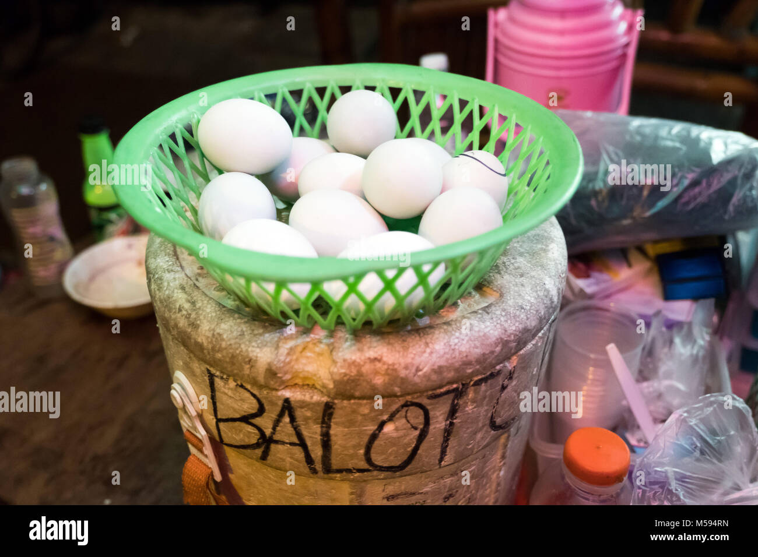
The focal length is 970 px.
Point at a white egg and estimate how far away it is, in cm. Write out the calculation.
Position in the image: (373, 282)
Edges: (335, 299), (432, 247)
Apparent size = sqrt((432 - 335)**2 + (299 - 247)**2) = 110 px
Physical size ~ 5.9 cm
Distance = focal length * physical size / apparent size = 970 * 5.9 / 110 = 52.0 cm
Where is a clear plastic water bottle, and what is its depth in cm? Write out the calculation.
Position in the image: (586, 471)
Edges: (529, 500), (628, 451)
Apparent size = sqrt((628 - 529)**2 + (500 - 451)**2) = 110 px
Physical size ~ 6.7 cm
Distance = focal length * physical size / apparent size = 970 * 6.7 / 110 = 59.1 cm
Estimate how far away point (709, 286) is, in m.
0.743
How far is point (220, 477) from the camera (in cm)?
61.1
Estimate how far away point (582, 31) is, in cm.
78.9
